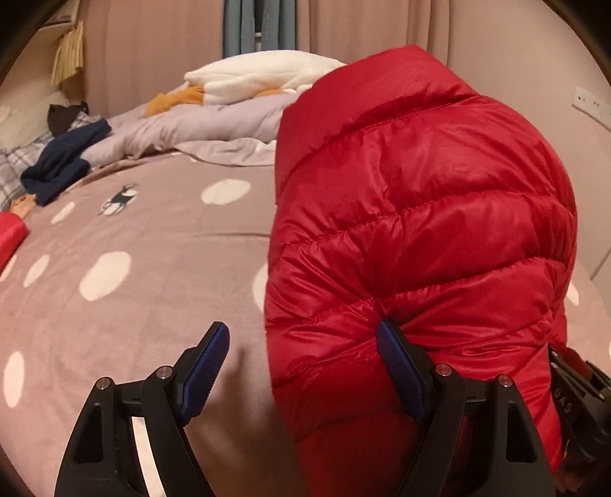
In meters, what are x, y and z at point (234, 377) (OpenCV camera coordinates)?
(-0.043, 0.070, 0.129)

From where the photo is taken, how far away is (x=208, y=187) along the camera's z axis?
304 mm

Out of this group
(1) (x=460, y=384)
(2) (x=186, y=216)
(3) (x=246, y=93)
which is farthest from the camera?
(3) (x=246, y=93)

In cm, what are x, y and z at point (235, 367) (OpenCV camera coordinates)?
(-4.4, 6.5, 13.4)

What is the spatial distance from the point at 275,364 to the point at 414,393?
0.229ft

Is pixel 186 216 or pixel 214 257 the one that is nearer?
pixel 214 257

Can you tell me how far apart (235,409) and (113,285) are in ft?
0.54

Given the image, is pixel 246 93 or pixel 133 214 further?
pixel 246 93

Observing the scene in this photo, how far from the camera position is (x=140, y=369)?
122 mm

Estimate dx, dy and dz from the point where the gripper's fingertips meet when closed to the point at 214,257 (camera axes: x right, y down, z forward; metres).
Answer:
(-0.082, -0.040, 0.074)

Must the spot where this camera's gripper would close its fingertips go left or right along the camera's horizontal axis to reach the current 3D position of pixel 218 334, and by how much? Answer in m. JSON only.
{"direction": "left", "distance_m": 0.039}

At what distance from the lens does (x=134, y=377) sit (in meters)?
0.12

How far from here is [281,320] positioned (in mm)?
118

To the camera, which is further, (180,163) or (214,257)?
(180,163)

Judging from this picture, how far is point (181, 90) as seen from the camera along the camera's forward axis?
1.690 ft

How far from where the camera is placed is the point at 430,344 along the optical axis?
0.299ft

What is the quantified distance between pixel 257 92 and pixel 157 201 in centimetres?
47.3

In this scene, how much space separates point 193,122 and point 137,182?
172mm

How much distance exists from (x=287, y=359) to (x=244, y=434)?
2.15 inches

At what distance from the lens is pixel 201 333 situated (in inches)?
5.88

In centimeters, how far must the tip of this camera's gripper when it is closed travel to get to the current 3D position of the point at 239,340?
5.0

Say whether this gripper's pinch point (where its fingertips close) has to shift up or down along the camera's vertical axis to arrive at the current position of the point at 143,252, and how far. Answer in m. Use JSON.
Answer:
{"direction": "up", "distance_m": 0.046}

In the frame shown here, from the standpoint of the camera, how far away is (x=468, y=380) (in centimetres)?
6.6

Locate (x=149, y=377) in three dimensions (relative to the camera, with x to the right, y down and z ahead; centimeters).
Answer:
(-5.6, 4.1, 6.5)

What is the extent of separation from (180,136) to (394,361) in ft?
1.73

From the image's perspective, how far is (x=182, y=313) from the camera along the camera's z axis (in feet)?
0.52

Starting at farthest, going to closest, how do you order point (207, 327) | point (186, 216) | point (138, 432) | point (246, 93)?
point (246, 93) → point (186, 216) → point (207, 327) → point (138, 432)
